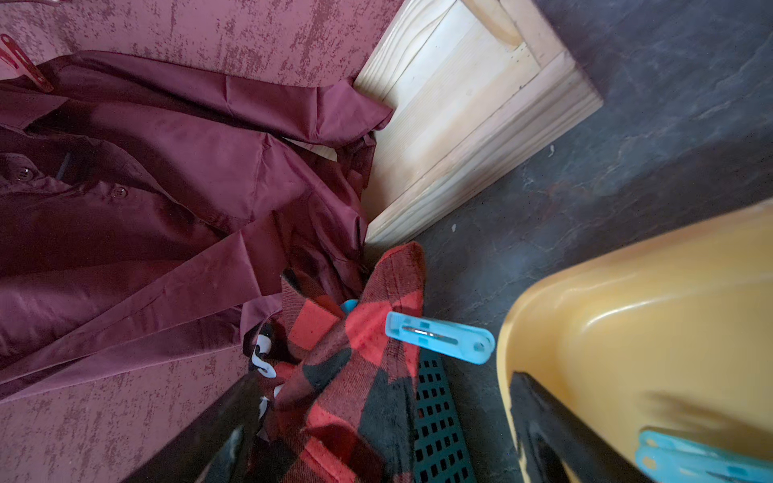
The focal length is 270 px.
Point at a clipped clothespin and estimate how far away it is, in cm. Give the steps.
Position in the image: (438, 338)
Endpoints: (385, 324), (493, 349)
Apparent size = sqrt((493 - 385)**2 + (349 - 324)**2) = 111 px
Real size ~ 5.8 cm
Distance = focal length * real size / apparent size = 270 * 5.8 / 111 = 14.1 cm
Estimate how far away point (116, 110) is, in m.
0.320
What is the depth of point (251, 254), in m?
0.280
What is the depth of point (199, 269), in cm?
26.1
